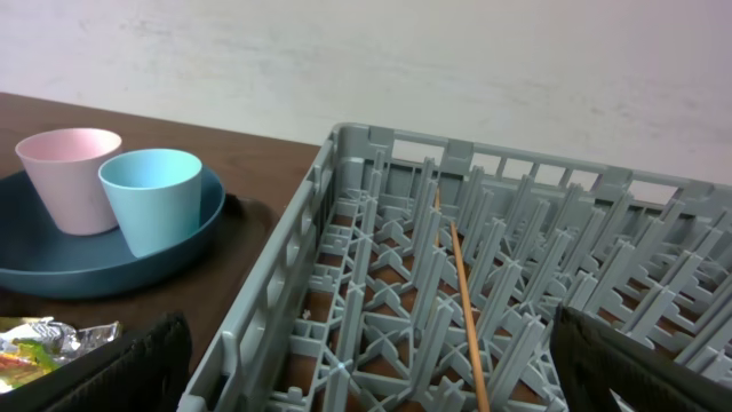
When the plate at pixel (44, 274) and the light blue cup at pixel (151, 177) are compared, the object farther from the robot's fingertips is the light blue cup.
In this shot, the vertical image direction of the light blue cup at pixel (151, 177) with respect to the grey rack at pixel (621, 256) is up.
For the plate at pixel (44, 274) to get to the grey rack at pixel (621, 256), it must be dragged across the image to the right.
